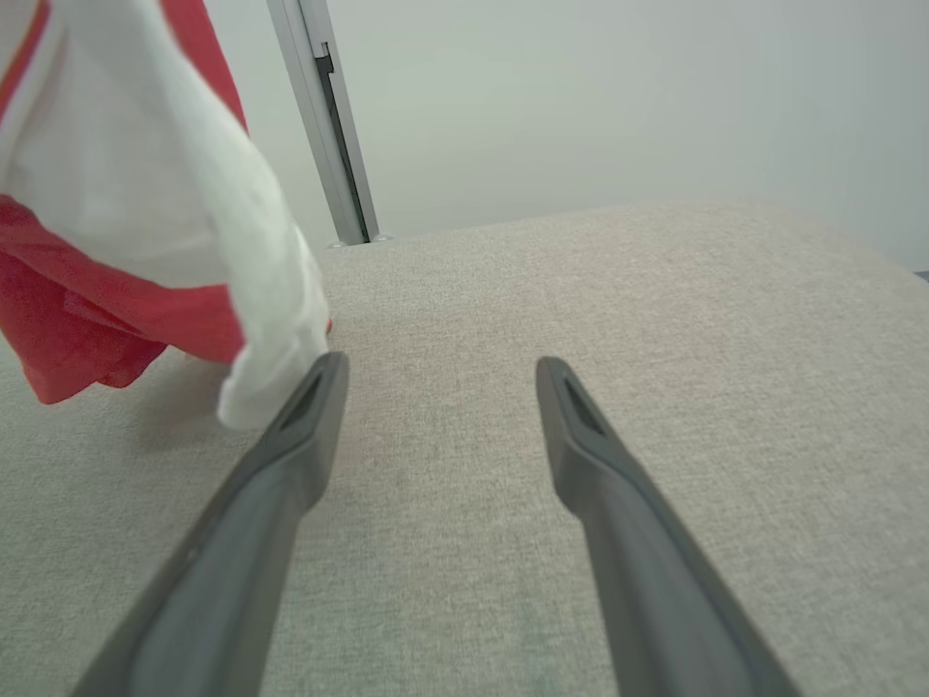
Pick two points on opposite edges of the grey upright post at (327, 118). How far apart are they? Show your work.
True size ~ 6.8 cm
Endpoints: (304, 125), (351, 111)
Size in pixels = sqrt((351 - 304)**2 + (125 - 111)**2) = 49 px
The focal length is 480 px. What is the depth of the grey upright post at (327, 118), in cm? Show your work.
Distance from the camera = focal length * true size / size in pixels = 480 * 6.8 / 49 = 66.6 cm
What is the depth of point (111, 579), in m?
0.186
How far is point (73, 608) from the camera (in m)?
0.179
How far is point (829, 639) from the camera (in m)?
0.145
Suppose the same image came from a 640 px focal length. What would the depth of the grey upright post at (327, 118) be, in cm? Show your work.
Distance from the camera = focal length * true size / size in pixels = 640 * 6.8 / 49 = 88.8 cm
